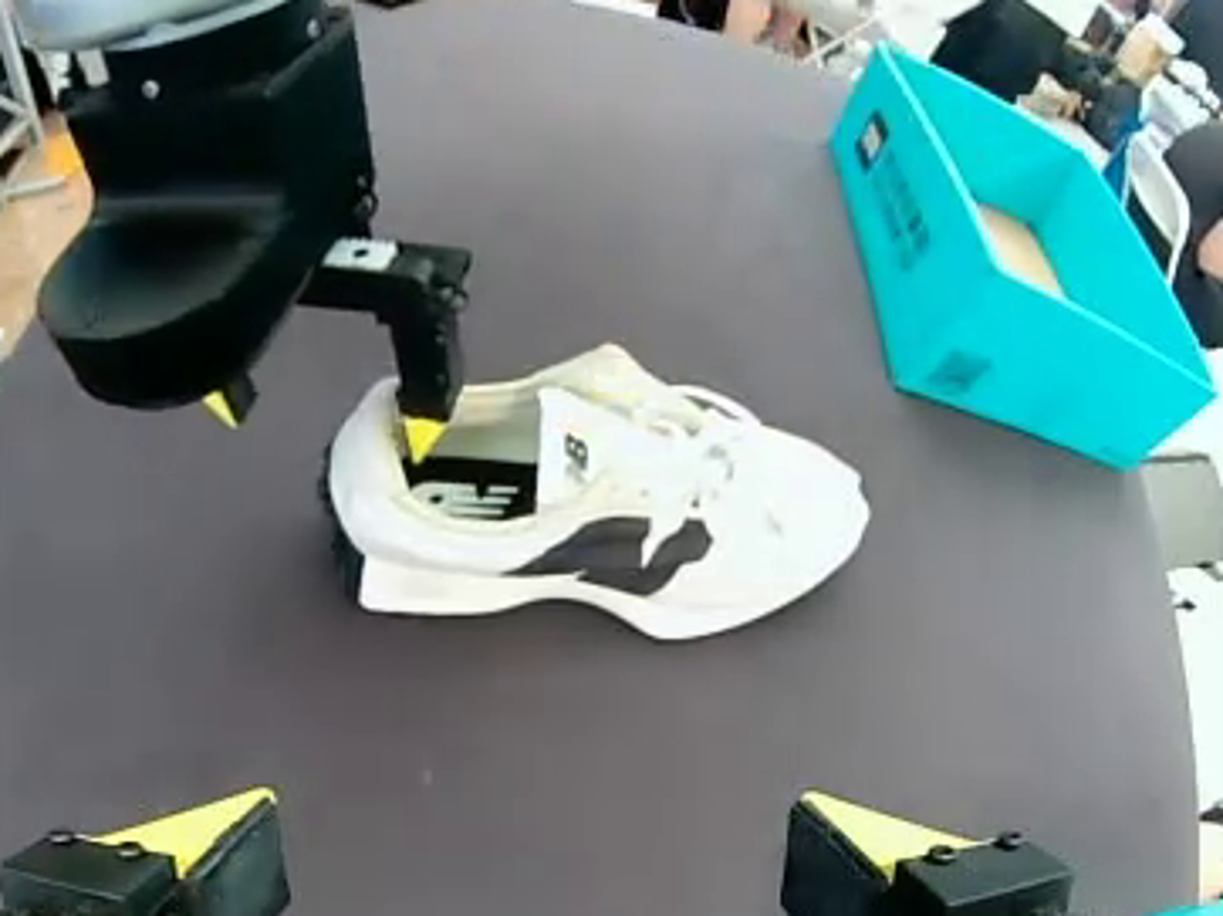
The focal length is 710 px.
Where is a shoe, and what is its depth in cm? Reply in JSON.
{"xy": [613, 491], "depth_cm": 30.1}
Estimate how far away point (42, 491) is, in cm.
35.5
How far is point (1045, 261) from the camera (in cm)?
62.9
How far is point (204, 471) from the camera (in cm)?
37.7
